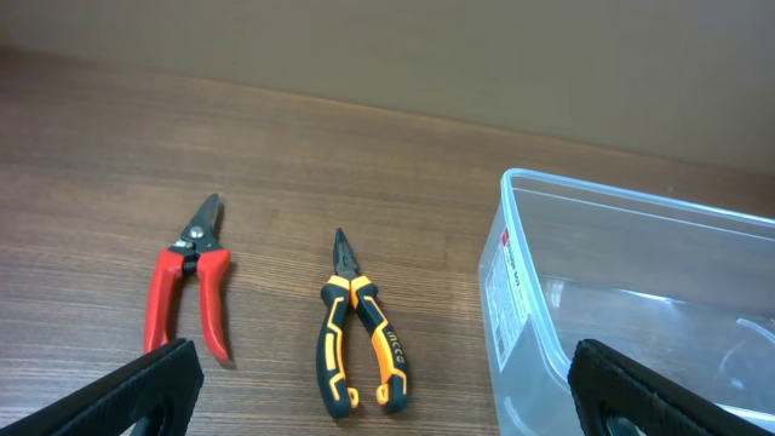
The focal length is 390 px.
Tell me the sideways distance I'd have to cover to line up with the container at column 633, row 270. Measure in cm.
=> 22.0 centimeters right
